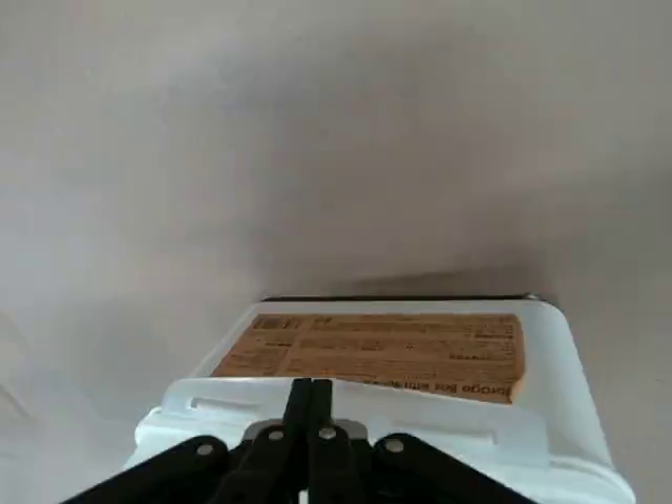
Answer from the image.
1. How far from the camera would you say point 522,130 is? Measure in inches. Tell me briefly.
Roughly 7.1 inches from the viewpoint.
2. Give the depth of point 533,210 relative to the camera. Measure in inches. Tell me briefly.
Estimated at 7.8 inches.
3. From the camera's point of view, is point 150,235 more than 26 inches away?
no
4. Looking at this photo, is point 421,423 or point 331,441 farther from where the picture was taken? Tell me briefly.
Looks like point 421,423.
5. Say the depth of point 41,249. Measure in inches. Tell me briefly.
Estimated at 13.4 inches.
6. What depth would a depth sensor at the camera report for point 42,71? Measure in inches. Tell me briefly.
The camera is 9.6 inches from point 42,71.
